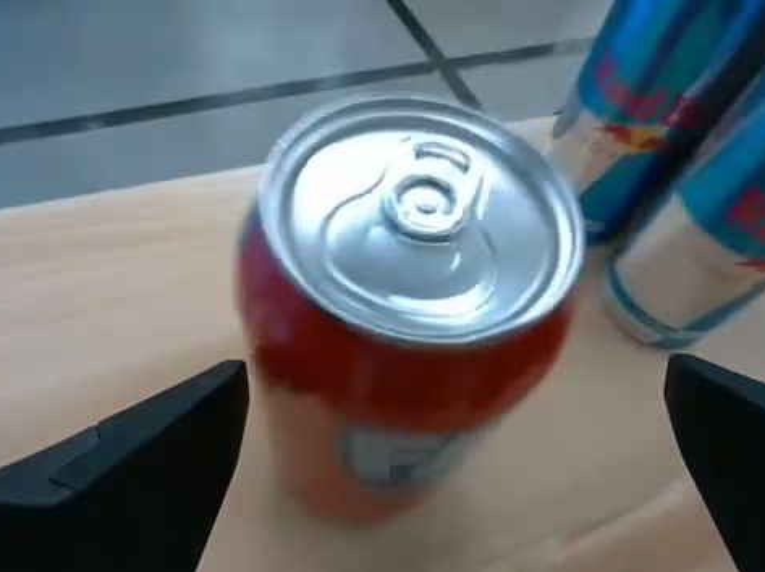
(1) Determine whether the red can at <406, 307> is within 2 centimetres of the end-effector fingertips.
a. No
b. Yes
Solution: a
